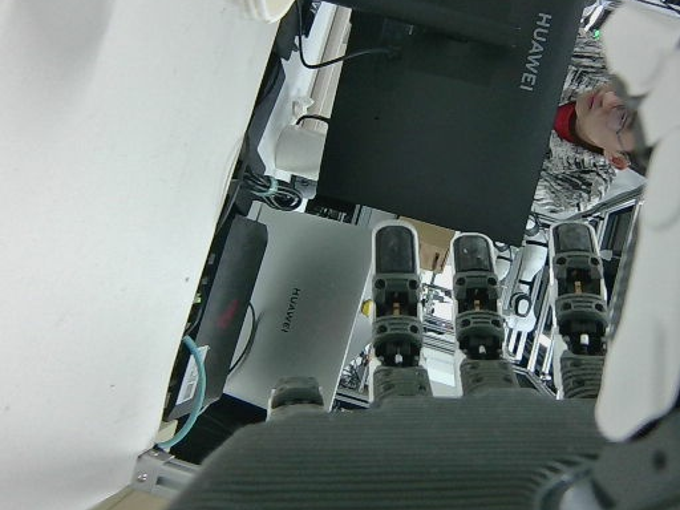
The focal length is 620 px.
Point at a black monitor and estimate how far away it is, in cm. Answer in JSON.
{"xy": [441, 122], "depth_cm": 86.9}
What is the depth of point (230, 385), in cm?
99.0
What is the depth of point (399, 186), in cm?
89.3
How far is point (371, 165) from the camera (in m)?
0.900
